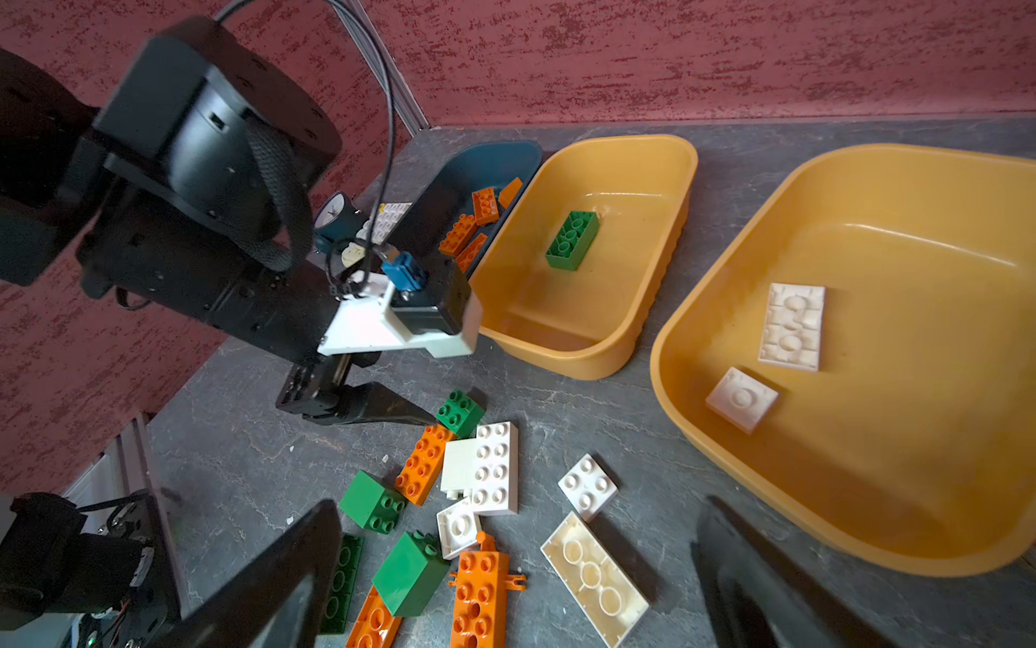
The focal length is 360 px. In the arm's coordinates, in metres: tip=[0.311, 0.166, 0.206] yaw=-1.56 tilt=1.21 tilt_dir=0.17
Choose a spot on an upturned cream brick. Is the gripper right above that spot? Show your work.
Upturned cream brick: pixel (594, 578)
Spot straight below the gripper: (624, 597)
Gap right in the picture ≈ -0.016 m
Gap up in the picture ≈ 0.009 m
Picture right, in the arm's axes = (cos(yaw), sin(yaw)) = (cos(-1.56), sin(-1.56)) = (0.011, -1.000)
Picture up, in the arm's axes = (-sin(yaw), cos(yaw)) = (1.000, 0.011)
Move = gap right * picture right + gap up * picture up = -0.016 * (0.011, -1.000) + 0.009 * (1.000, 0.011) = (0.009, 0.016) m
New position = tip + move = (0.311, 0.166) + (0.009, 0.016) = (0.320, 0.182) m
Distance to move = sqrt(0.009^2 + 0.016^2) = 0.018 m
Lined up (within 0.02 m)? 0.018 < 0.02, so yes
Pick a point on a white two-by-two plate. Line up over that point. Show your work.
White two-by-two plate: pixel (587, 486)
Spot straight below the gripper: (624, 597)
Gap right in the picture ≈ -0.015 m
Gap up in the picture ≈ 0.062 m
Picture right, in the arm's axes = (cos(yaw), sin(yaw)) = (cos(-1.56), sin(-1.56)) = (0.011, -1.000)
Picture up, in the arm's axes = (-sin(yaw), cos(yaw)) = (1.000, 0.011)
Move = gap right * picture right + gap up * picture up = -0.015 * (0.011, -1.000) + 0.062 * (1.000, 0.011) = (0.062, 0.016) m
New position = tip + move = (0.311, 0.166) + (0.062, 0.016) = (0.373, 0.182) m
Distance to move = sqrt(0.062^2 + 0.016^2) = 0.064 m
Already lined up (within 0.02 m)? 0.064 >= 0.02, so no
